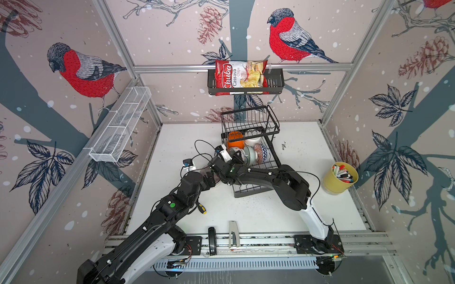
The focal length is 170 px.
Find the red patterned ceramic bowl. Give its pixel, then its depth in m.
(261, 152), 0.932 m
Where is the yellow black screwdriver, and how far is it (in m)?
(200, 207), 0.835 m
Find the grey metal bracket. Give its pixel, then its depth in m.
(233, 225), 0.780 m
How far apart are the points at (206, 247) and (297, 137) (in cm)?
83.1
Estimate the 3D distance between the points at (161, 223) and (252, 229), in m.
0.449
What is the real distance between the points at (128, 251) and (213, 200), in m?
0.473
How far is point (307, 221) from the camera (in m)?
0.602
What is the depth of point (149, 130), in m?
1.182
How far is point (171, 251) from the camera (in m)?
0.632
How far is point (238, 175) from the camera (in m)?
0.665
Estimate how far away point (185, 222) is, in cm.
81.4
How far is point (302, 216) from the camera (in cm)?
58.4
